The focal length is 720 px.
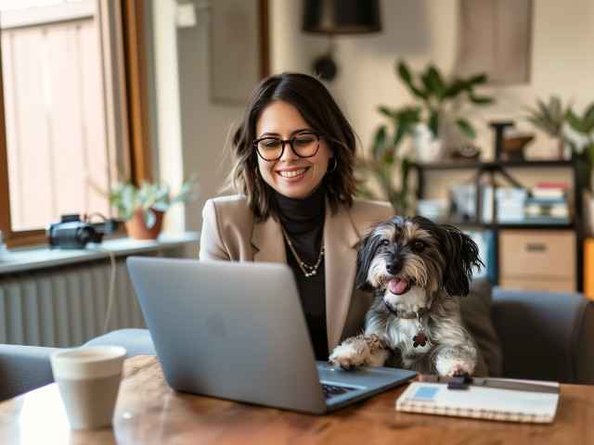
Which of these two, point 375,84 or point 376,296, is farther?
point 375,84

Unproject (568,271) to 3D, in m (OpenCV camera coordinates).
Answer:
(1.76, 0.32, 4.64)

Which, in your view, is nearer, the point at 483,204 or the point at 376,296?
the point at 376,296

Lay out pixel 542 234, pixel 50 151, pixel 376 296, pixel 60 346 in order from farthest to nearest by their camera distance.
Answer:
pixel 542 234, pixel 50 151, pixel 60 346, pixel 376 296

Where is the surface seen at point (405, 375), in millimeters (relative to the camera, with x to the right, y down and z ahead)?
(191, 270, 1269)

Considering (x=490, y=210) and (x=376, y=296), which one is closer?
(x=376, y=296)

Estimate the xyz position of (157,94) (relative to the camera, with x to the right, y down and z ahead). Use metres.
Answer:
(-0.75, -0.69, 3.86)

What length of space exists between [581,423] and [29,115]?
10.1ft

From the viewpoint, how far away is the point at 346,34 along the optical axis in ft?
16.6

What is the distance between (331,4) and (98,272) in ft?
8.37

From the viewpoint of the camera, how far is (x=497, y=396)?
1.12 meters

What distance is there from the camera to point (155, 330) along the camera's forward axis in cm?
120

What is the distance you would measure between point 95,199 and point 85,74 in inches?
25.5

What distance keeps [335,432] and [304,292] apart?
2.79ft

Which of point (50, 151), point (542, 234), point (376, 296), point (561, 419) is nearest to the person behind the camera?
point (561, 419)

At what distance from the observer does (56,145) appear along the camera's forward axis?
11.9ft

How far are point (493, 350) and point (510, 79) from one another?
3.42m

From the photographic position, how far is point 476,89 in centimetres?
525

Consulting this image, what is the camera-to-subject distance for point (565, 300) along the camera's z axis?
2387mm

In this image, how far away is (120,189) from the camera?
3373mm

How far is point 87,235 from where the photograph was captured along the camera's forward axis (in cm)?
297

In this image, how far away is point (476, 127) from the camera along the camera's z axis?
5238 mm

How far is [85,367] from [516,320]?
5.72 ft
